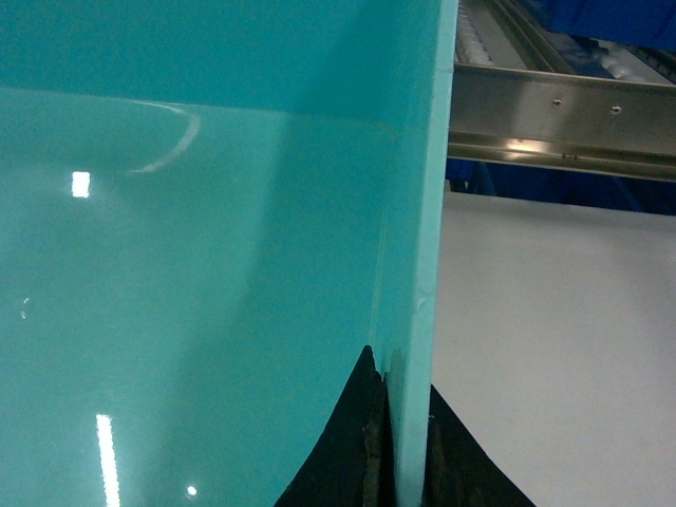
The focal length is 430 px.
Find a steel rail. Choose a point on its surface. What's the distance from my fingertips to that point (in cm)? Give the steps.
Where the fingertips would meet: at (385, 356), depth ≈ 10.1 cm
Steel rail: at (561, 116), depth ≈ 46.2 cm
Forward = object depth − fingertip depth = 46.2 − 10.1 = 36.1 cm
Right of the fingertips ≈ 22.4 cm
Down from the fingertips ≈ -18.0 cm
Distance = √(forward² + right² + down²) = √(36.1² + 22.4² + (-18.0)²) = 46.1 cm
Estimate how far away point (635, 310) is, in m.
0.476
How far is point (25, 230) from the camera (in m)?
0.185
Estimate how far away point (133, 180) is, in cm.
19.3
